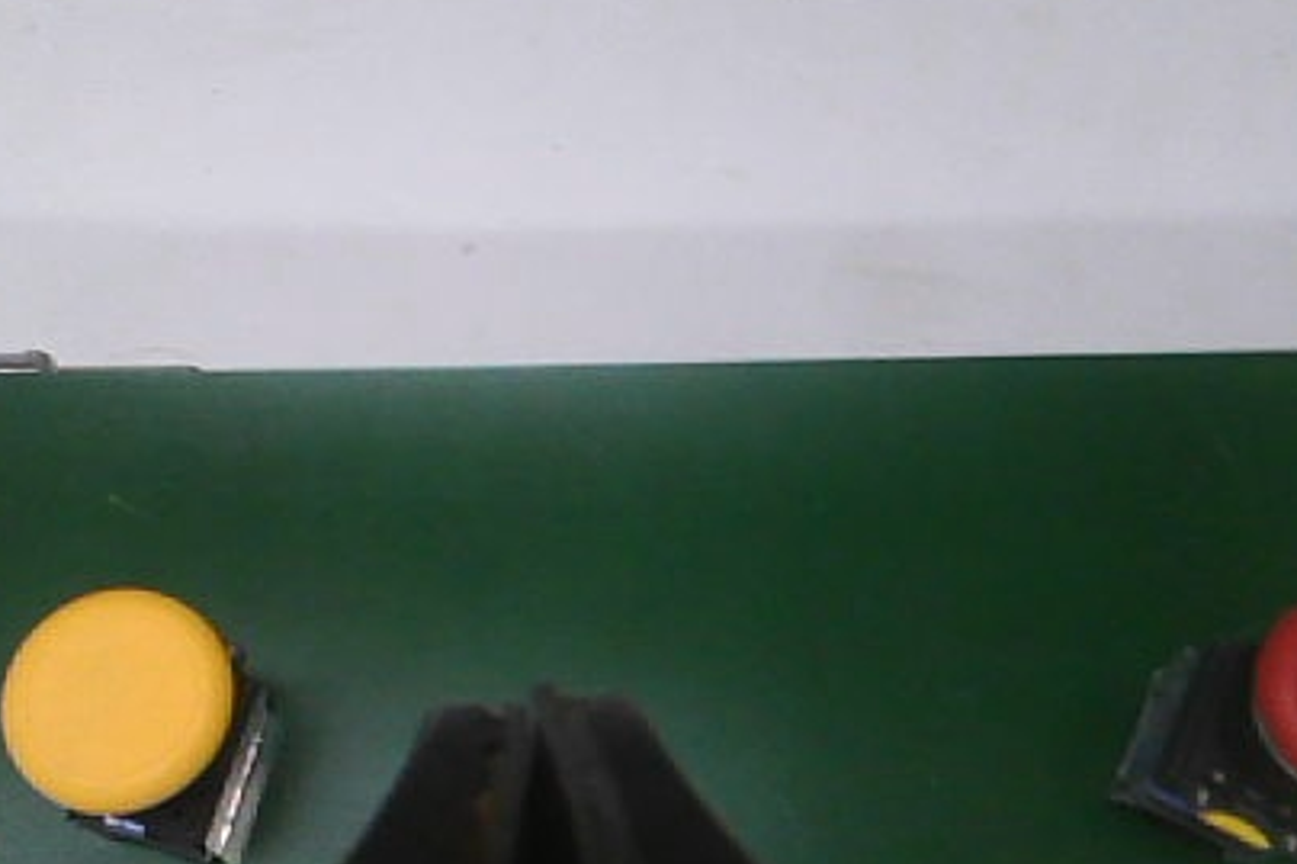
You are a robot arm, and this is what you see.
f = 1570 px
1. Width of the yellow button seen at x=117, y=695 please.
42 mm
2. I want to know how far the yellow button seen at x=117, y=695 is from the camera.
290 mm
